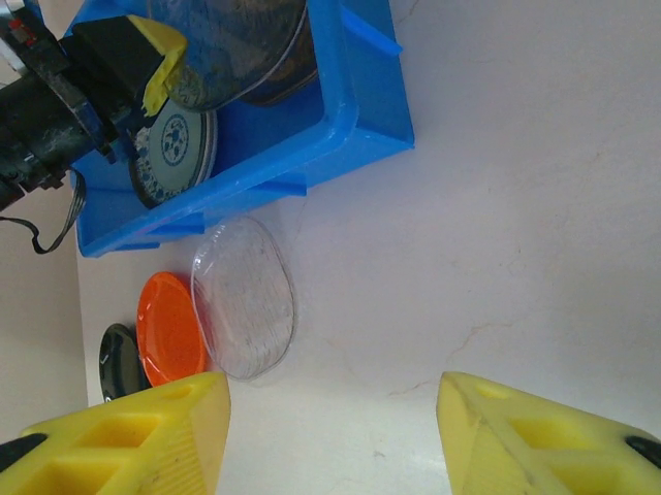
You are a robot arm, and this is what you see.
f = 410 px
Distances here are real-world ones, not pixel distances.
Question: Could you work out the distance between the spot at column 339, row 125 and the spot at column 469, row 179? Round it. Don't use digits.
Answer: ten centimetres

Question: What margin of depth does the spot at column 209, row 80 have over the spot at column 469, row 179? Round it. Don't use digits.
Answer: five centimetres

Question: How far are the spot at column 171, row 31 and the pale countertop at column 496, row 206 from each other? Round it. Don't use digits.
Answer: twenty-six centimetres

Question: Tell me whether the pale countertop at column 496, row 206 is closer to the camera than the spot at column 171, row 31.
Answer: yes

Question: Compute the depth of the spot at column 512, row 108 in camera coordinates. Round it. Don't use digits.
Answer: twenty-three centimetres

Question: Checking: how far is the spot at column 271, row 103 from my camera right now? Round it. Don't use digits.
Answer: thirty-two centimetres

Question: Which lies at the greater depth: the spot at column 462, row 304 or the spot at column 339, row 125?
Answer: the spot at column 462, row 304

